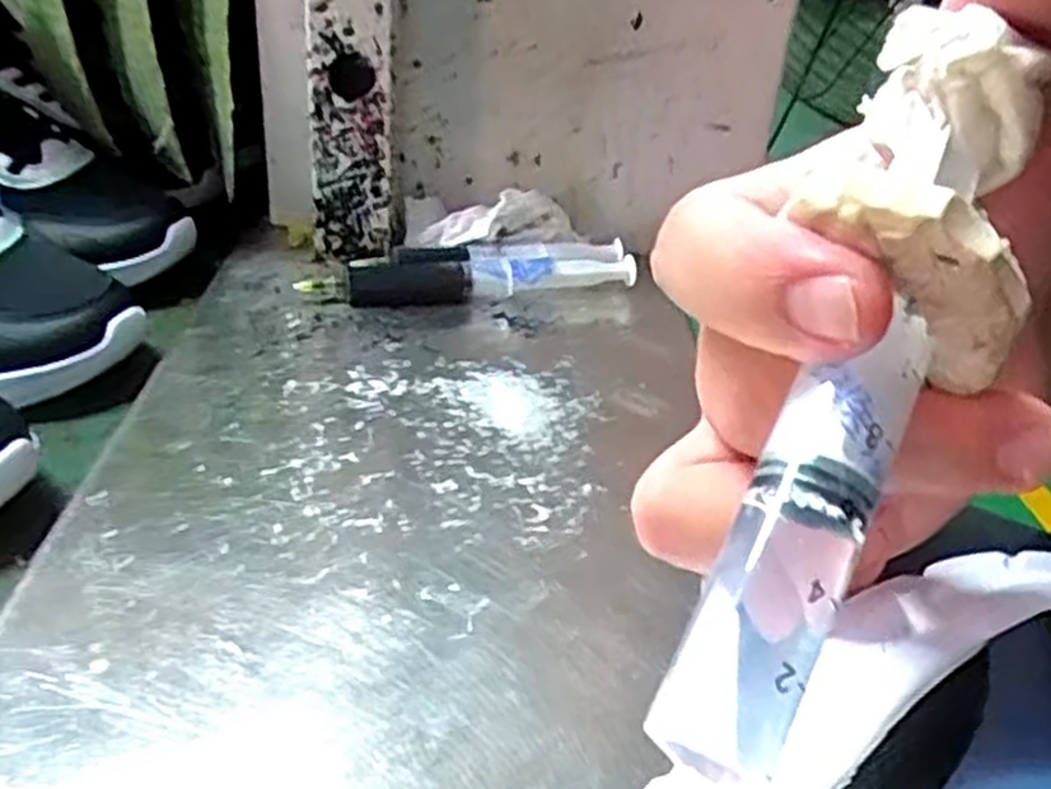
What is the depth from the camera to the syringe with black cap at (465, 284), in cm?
46.5
